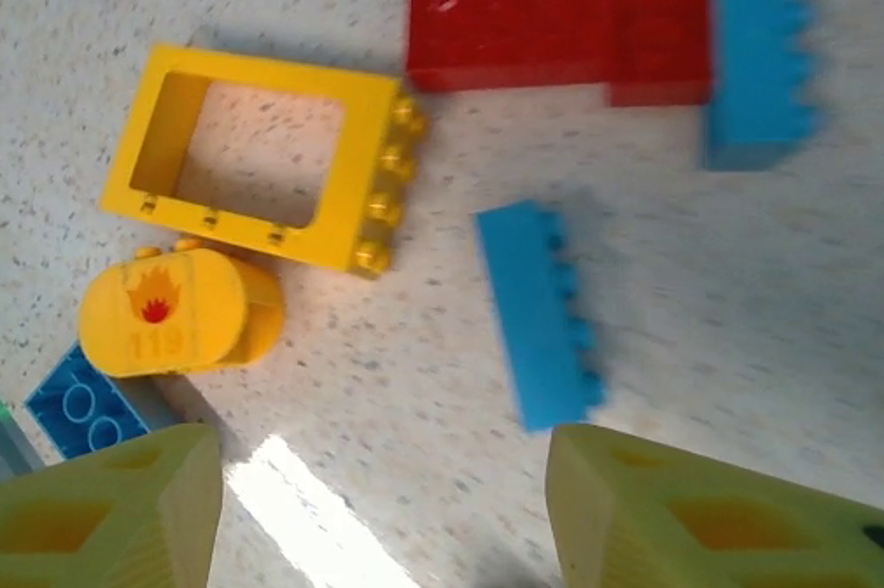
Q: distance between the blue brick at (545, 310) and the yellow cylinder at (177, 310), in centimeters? Around 11.6 centimeters
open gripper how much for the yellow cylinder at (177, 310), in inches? Around 1.6 inches
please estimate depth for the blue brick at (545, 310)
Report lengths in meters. Around 0.191 meters
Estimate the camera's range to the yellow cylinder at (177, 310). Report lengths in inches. Around 8.8 inches
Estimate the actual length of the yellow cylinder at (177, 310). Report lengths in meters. Around 0.069 meters
